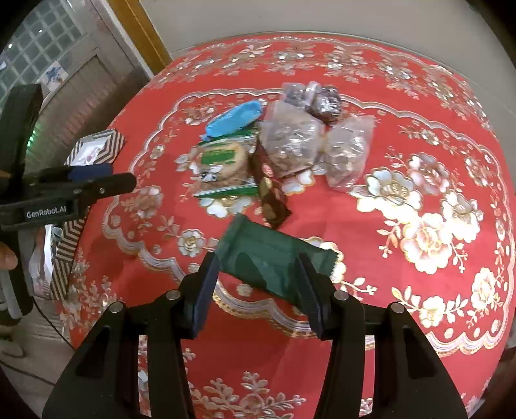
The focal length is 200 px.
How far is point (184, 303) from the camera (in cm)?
7.3
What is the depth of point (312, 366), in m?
0.12
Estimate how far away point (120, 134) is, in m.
0.28
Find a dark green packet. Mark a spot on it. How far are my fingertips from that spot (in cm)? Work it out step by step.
Where the fingertips would meet: pixel (257, 265), depth: about 12.9 cm
Dark green packet: pixel (258, 255), depth: about 15.5 cm
Forward = object depth - fingertip depth = 15.5 - 12.9 = 2.6 cm
Right of the fingertips: about 0.1 cm
Down from the fingertips: about -0.1 cm
Distance = sqrt(forward^2 + right^2 + down^2) = sqrt(2.6^2 + 0.1^2 + (-0.1)^2) = 2.6 cm
